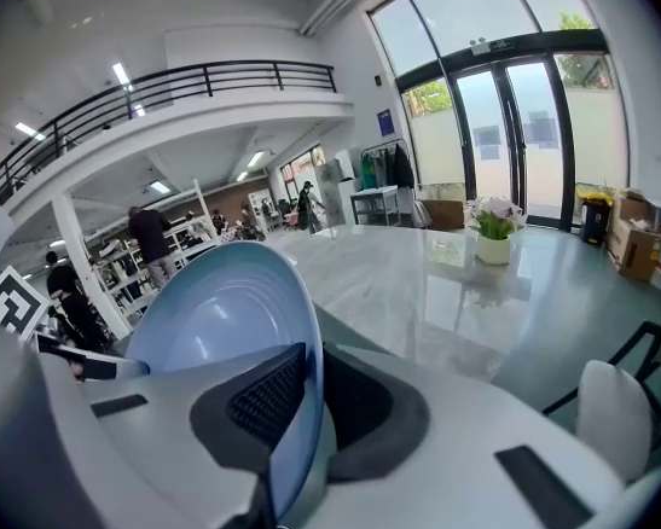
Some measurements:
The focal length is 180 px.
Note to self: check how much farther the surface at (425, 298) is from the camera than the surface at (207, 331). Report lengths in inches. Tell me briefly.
With the surface at (207, 331) set to zero depth, the surface at (425, 298) sits at 10 in.

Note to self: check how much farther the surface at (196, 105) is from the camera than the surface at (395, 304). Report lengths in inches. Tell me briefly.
With the surface at (395, 304) set to zero depth, the surface at (196, 105) sits at 41 in.

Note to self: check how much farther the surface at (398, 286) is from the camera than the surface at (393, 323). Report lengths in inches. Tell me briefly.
With the surface at (393, 323) set to zero depth, the surface at (398, 286) sits at 4 in.

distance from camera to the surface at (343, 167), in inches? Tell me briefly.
Along the camera's viewing axis, the surface at (343, 167) is 141 in out.

